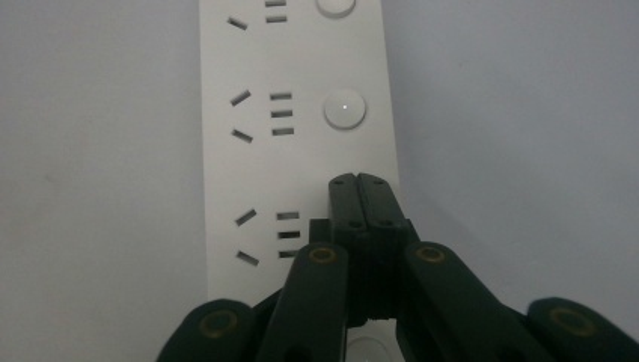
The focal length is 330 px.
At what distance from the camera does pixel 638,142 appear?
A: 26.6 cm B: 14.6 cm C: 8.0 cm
B
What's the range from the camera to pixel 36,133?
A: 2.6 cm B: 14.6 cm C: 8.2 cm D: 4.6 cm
B
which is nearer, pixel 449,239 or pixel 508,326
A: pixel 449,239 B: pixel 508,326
B
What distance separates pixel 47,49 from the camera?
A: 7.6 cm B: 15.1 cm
B
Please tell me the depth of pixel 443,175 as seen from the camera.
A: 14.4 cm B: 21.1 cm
A
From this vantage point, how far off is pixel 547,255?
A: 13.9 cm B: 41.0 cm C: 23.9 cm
A
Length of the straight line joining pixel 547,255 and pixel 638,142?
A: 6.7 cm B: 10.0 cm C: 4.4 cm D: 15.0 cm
A
